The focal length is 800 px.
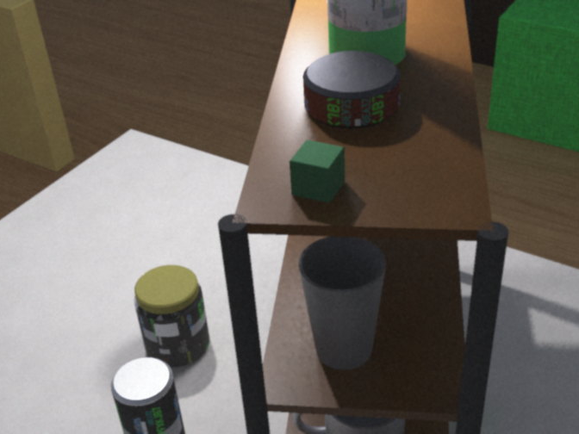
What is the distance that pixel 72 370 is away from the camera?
1039 millimetres

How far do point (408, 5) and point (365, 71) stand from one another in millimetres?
231

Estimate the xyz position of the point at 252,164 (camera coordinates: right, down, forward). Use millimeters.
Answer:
(-29, -42, 647)

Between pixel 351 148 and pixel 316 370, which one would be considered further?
pixel 316 370

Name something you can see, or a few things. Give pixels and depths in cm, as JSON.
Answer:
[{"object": "jar", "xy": [171, 315], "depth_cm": 97.6}, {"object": "can", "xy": [351, 89], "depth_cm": 66.6}, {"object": "cup", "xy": [342, 309], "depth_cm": 67.6}, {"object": "cube", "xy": [317, 170], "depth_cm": 58.6}]

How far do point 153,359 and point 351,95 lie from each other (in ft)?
1.285

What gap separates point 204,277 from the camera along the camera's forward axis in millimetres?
1169

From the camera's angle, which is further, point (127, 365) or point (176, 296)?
point (176, 296)

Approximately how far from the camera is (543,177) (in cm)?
253.1

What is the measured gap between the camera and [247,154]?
2.733 metres

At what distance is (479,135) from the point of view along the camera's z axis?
663 mm

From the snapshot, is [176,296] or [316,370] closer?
[316,370]

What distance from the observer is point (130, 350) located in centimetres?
106.1

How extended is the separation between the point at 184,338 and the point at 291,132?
411mm

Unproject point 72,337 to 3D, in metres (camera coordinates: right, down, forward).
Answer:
(-0.291, 0.163, 1.087)

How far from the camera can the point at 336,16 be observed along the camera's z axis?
749 mm

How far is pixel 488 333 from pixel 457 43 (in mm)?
327

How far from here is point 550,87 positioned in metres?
2.562
